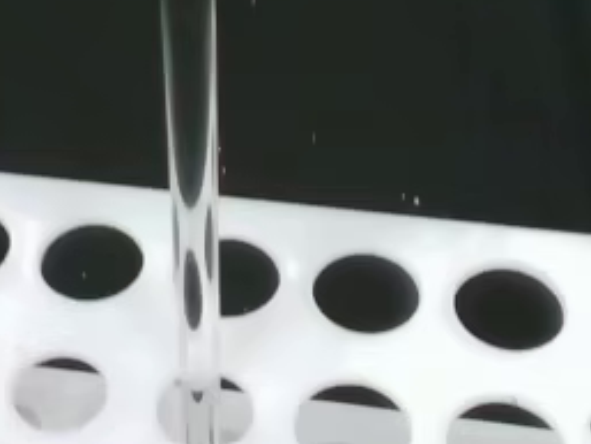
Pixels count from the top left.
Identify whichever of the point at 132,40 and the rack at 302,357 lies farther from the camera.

The point at 132,40 is the more distant one.

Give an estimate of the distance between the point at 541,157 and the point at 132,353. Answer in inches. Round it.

Close to 7 in.

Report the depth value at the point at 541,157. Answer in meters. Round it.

0.43 m.

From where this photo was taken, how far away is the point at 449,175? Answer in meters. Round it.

Estimated at 0.42 m.

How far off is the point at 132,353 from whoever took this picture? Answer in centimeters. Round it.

Somewhere near 27 cm.

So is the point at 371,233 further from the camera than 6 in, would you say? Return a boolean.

True

